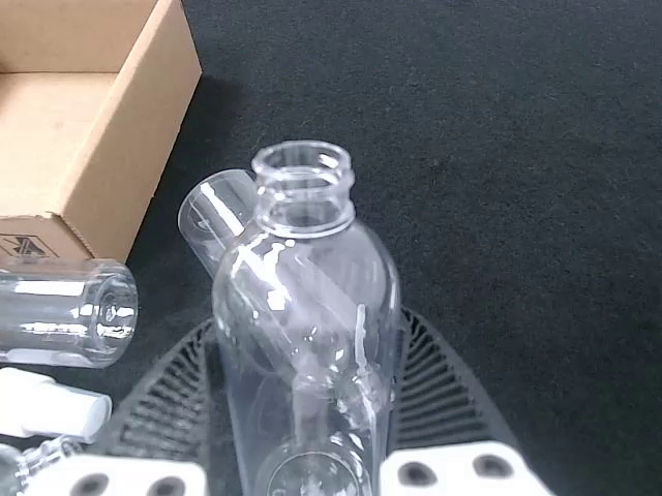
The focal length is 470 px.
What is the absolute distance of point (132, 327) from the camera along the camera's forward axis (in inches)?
7.25

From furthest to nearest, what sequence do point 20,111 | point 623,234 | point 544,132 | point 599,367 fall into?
point 20,111
point 544,132
point 623,234
point 599,367

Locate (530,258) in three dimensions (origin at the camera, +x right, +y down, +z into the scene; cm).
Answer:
(8.5, 0.7, 19.5)

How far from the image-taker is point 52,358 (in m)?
0.172

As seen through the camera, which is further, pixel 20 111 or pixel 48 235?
pixel 20 111

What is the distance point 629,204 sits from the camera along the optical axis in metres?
0.203

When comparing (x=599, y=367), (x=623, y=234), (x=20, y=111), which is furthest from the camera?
(x=20, y=111)

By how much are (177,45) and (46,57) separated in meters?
0.095

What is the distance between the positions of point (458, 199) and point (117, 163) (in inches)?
5.81

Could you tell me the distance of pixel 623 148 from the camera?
21.8cm

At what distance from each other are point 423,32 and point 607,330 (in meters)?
0.187

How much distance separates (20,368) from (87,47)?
179mm

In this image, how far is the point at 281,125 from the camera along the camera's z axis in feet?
0.804

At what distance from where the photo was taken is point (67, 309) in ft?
0.544

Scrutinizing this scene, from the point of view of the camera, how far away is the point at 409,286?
19.3cm

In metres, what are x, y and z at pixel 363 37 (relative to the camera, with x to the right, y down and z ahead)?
(0.022, -0.119, 0.274)

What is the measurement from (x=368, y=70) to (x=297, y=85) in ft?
0.132

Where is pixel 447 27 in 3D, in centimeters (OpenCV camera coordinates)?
(7.1, -12.4, 27.2)

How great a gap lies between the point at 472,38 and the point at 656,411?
0.670ft

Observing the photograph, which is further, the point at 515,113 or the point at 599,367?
the point at 515,113

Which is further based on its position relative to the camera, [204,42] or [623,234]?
[204,42]

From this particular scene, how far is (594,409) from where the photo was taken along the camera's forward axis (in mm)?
164

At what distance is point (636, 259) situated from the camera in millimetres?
190
